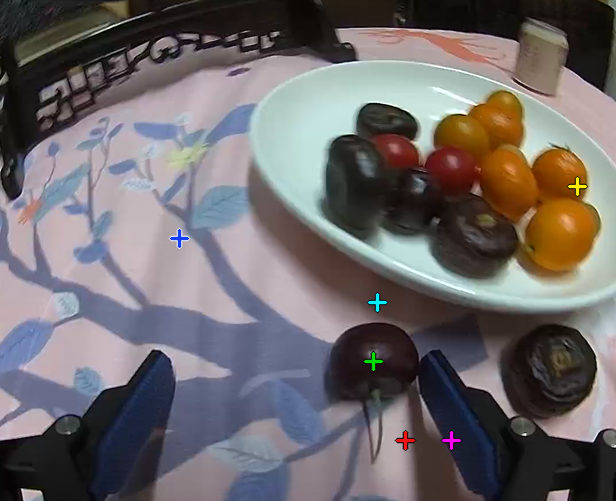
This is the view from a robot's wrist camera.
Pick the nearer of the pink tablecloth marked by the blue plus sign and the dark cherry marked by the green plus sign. the dark cherry
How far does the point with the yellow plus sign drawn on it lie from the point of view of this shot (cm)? 16.1 cm
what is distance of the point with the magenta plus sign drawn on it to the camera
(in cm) 8.5 cm
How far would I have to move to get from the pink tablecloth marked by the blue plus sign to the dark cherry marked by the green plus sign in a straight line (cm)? 11.9 cm
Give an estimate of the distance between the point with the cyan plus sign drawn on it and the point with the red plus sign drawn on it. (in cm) 6.1 cm
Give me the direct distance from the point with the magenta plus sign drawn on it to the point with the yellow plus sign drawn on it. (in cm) 16.7 cm
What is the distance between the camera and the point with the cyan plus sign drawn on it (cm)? 15.1 cm
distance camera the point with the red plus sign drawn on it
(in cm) 11.0 cm
